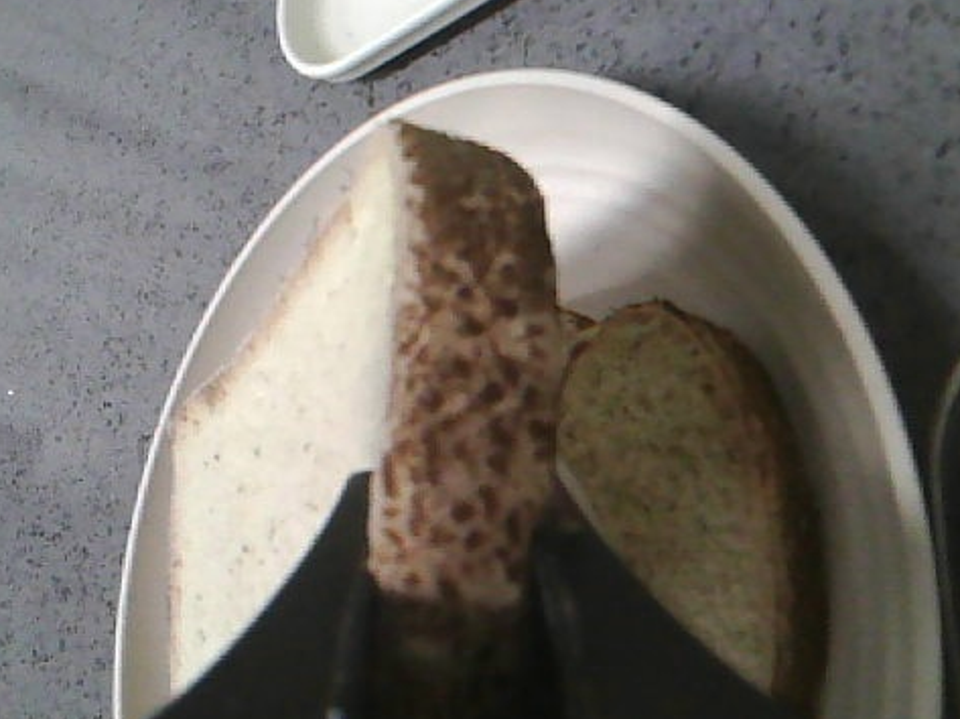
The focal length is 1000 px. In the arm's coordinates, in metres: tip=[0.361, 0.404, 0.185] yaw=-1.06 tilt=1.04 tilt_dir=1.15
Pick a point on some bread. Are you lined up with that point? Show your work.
Bread: at (678, 460)
Going straight down, the gripper lands at: (687, 571)
Error right in the picture ≈ 0.001 m
Error up in the picture ≈ 0.016 m
Picture right, in the arm's axes = (cos(yaw), sin(yaw)) = (cos(-1.06), sin(-1.06)) = (0.489, -0.872)
Picture up, in the arm's axes = (-sin(yaw), cos(yaw)) = (0.872, 0.489)
Move = error right * picture right + error up * picture up = 0.001 * (0.489, -0.872) + 0.016 * (0.872, 0.489) = (0.014, 0.007) m
New position = tip + move = (0.361, 0.404) + (0.014, 0.007) = (0.375, 0.411) m
Length of the move = sqrt(0.014^2 + 0.007^2) = 0.016 m
Lined up (within 0.02 m)? 0.016 < 0.02, so yes
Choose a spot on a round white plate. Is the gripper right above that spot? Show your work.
Round white plate: at (656, 210)
Going straight down, the gripper lands at: (687, 571)
Error right in the picture ≈ -0.003 m
Error up in the picture ≈ 0.061 m
Picture right, in the arm's axes = (cos(yaw), sin(yaw)) = (cos(-1.06), sin(-1.06)) = (0.489, -0.872)
Picture up, in the arm's axes = (-sin(yaw), cos(yaw)) = (0.872, 0.489)
Move = error right * picture right + error up * picture up = -0.003 * (0.489, -0.872) + 0.061 * (0.872, 0.489) = (0.052, 0.032) m
New position = tip + move = (0.361, 0.404) + (0.052, 0.032) = (0.413, 0.436) m
Length of the move = sqrt(0.052^2 + 0.032^2) = 0.061 m
Lined up (within 0.02 m)? 0.061 >= 0.02, so no
